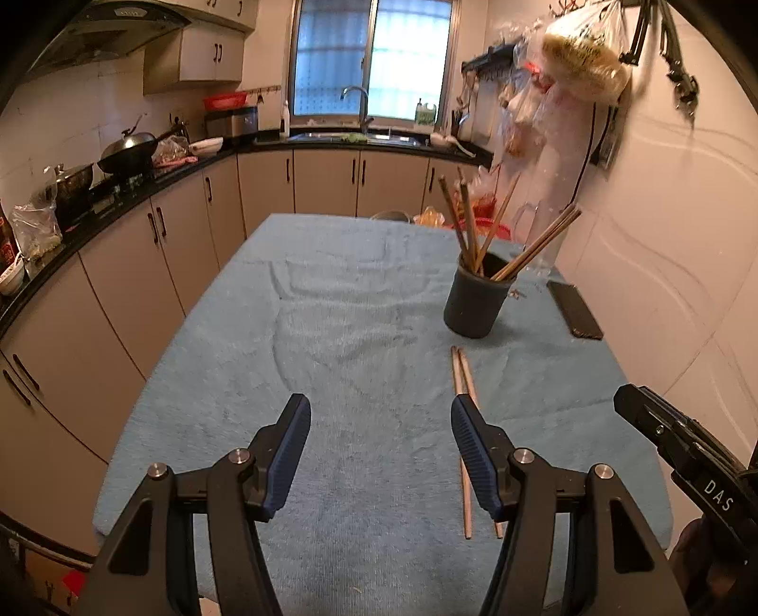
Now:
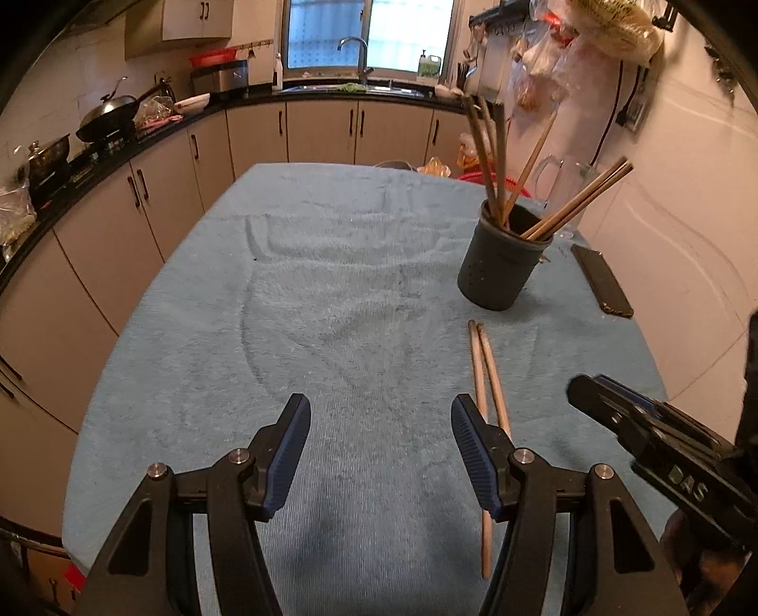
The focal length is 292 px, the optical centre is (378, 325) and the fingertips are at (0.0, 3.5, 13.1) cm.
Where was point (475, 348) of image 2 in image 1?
[455, 367]
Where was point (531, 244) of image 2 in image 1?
[498, 284]
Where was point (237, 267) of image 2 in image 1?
[266, 304]
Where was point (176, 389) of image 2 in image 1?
[219, 394]
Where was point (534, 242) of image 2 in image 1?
[500, 282]
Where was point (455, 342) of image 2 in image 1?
[440, 362]
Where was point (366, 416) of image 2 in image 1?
[371, 414]
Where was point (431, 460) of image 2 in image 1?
[421, 446]
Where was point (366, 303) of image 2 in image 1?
[371, 334]
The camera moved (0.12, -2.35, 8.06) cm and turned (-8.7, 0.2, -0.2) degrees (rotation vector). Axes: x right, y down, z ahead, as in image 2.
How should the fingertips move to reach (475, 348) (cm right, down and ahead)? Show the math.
Match in image 1: (455, 367)
Lens distortion: small
Corrected for the turn = (455, 367) rotated by (8.7, -0.2, 0.2) degrees = (453, 323)
Disparity in y = 323 − 348 = -25 px
Pixels from centre = 323 − 325 = -2 px
Depth = (focal length × move down − pixels from centre × move ahead) / disparity = (292 × (-2.35) − (-2) × 8.06) / (-25) = (-686.2 − (-16.12)) / (-25) = -670.08 / (-25) = 26.8 cm
Right of the camera ≈ 9.2 cm
Down from the camera ≈ 2.2 cm
From the fingertips = (right, down, depth) − fingertips = (9.2, 2.2, 26.8) − (0.0, 3.5, 13.1) = (9.2, -1.3, 13.7) cm
Between the fingers? no
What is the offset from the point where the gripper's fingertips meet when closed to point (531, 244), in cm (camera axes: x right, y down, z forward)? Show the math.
Match in image 1: (498, 284)
Lens distortion: too large to triangulate
Estimated depth ≈ 23.0 cm
Right of the camera ≈ 13.8 cm
Down from the camera ≈ -7.3 cm
From the fingertips = (right, down, depth) − fingertips = (13.8, -7.3, 23.0) − (0.0, 3.5, 13.1) = (13.8, -10.8, 9.9) cm
Between the fingers? no
